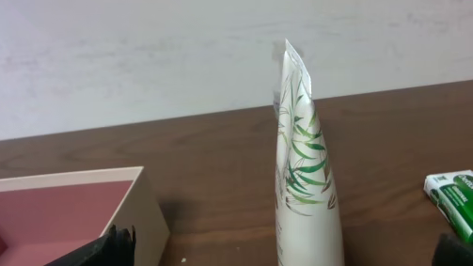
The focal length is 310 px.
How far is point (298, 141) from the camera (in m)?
0.16
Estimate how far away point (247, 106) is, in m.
0.60
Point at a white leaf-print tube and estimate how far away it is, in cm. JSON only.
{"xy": [307, 193], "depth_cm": 16.8}
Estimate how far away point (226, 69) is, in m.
0.56
